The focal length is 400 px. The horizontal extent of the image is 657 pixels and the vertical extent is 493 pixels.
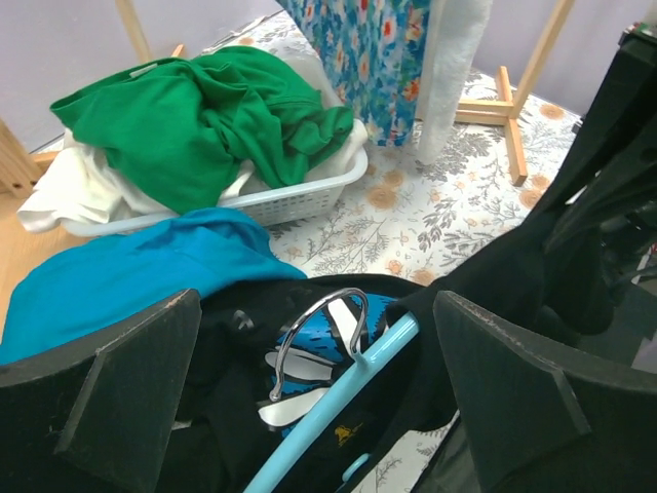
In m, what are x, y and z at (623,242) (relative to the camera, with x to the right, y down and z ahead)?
(0.383, -0.009, 0.502)

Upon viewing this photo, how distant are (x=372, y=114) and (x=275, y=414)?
33.6 cm

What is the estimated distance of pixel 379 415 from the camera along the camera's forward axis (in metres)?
0.270

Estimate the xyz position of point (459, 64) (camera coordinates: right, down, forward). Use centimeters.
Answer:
(15.4, -20.6, 44.3)

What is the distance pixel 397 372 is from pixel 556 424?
0.593 ft

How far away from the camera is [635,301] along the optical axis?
0.494m

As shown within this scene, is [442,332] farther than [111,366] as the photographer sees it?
Yes

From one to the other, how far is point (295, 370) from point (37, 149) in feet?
1.927

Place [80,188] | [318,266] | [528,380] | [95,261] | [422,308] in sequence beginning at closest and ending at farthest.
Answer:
[528,380], [422,308], [95,261], [80,188], [318,266]

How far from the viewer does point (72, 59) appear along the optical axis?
62.8 cm

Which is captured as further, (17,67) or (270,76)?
(17,67)

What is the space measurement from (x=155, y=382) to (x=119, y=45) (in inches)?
29.11

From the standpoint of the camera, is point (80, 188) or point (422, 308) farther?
point (80, 188)

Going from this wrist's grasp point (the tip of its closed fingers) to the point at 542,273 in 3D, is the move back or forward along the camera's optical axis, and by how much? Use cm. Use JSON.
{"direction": "forward", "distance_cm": 12.0}

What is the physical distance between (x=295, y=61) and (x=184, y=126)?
0.850 feet

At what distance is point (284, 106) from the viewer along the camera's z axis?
1.405ft

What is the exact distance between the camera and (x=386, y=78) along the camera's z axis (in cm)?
40.9

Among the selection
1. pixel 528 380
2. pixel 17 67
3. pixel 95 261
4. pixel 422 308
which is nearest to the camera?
pixel 528 380

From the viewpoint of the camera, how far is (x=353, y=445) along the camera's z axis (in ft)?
0.908

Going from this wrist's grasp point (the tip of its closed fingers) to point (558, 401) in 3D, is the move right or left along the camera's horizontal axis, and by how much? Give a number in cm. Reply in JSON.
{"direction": "right", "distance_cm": 4.5}

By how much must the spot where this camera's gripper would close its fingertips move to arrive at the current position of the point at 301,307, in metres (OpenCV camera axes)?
(-0.017, 0.038, 0.249)

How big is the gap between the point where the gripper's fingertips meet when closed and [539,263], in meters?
0.187

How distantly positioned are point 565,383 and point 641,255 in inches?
22.76

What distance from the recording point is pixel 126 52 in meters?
0.687

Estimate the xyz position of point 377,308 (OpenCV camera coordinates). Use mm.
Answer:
(56, 58, 400)

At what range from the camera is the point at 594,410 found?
6.3cm

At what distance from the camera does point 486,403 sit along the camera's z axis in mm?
104
